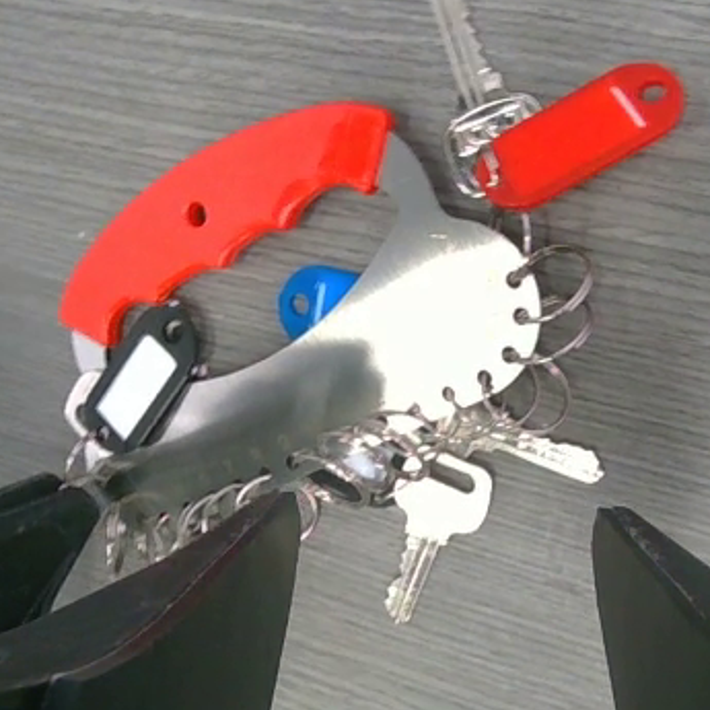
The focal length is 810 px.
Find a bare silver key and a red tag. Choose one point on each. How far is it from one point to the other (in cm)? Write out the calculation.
Bare silver key: pixel (441, 513), depth ≈ 21.6 cm
Red tag: pixel (632, 105), depth ≈ 17.3 cm
Gap across the image ≈ 10.1 cm
Depth gap = 21.6 - 17.3 = 4.3 cm
Straight-line distance = √(gap across the image² + depth gap²) = √(10.1² + 4.3²) = 11.0 cm
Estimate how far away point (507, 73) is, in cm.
18.9
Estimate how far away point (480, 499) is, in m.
0.21
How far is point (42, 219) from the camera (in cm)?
23.5
